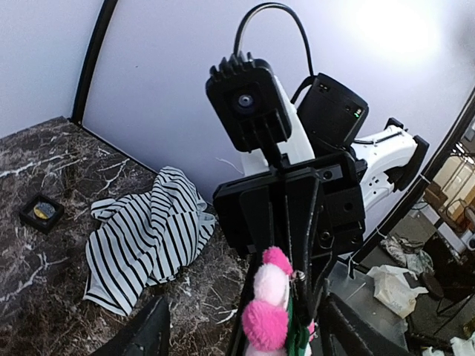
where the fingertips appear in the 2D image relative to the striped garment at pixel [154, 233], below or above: Below.
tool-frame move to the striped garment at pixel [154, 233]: 5.8 inches to the left / 7.1 inches down / 11.4 inches forward.
